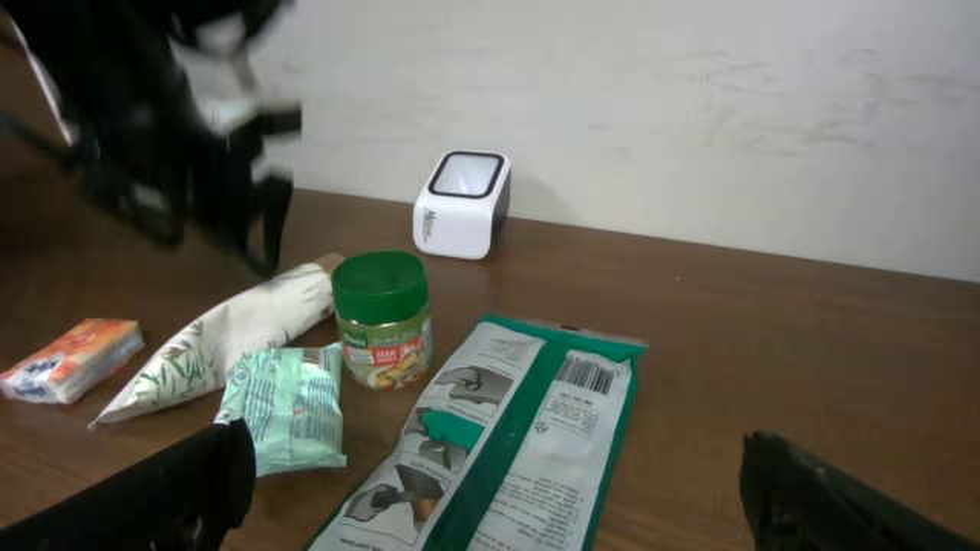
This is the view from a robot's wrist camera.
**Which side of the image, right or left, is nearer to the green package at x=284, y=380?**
left

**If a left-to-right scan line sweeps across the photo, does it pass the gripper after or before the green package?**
after

